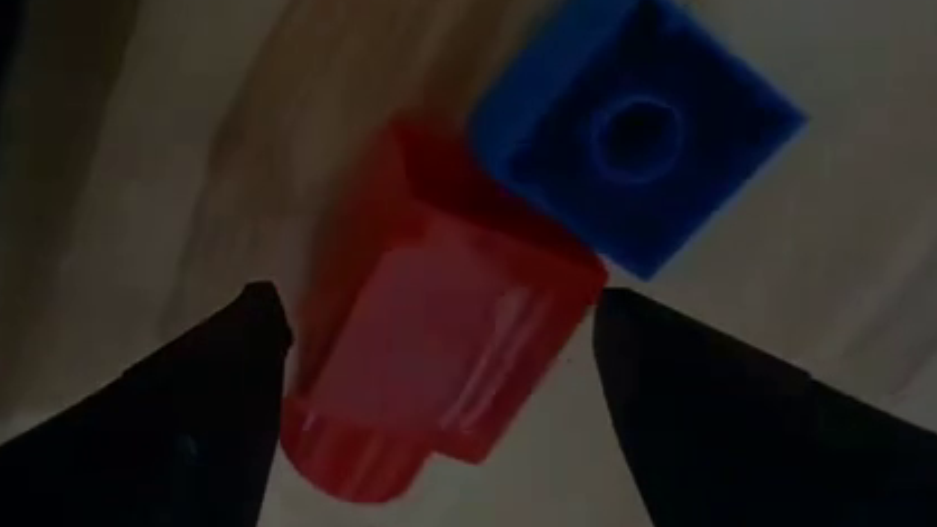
* **true width of the red block seen at (456, 285) (millimeters):** 36
* **breadth of the small square blue block seen at (628, 124) (millimeters):** 35
* **the red block seen at (456, 285) range from camera (millimeters):** 92
